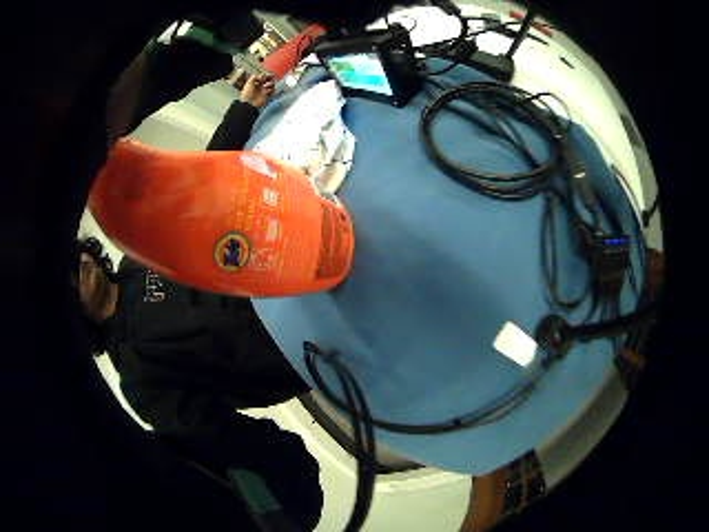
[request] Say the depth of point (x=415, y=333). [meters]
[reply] 0.130 meters.
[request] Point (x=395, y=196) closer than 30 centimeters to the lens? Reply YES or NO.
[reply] YES.
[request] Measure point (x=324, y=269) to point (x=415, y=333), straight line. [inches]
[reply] 3.7 inches.
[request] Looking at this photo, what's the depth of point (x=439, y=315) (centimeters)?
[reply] 12.4 centimeters.
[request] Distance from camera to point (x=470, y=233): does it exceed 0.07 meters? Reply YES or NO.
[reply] YES.
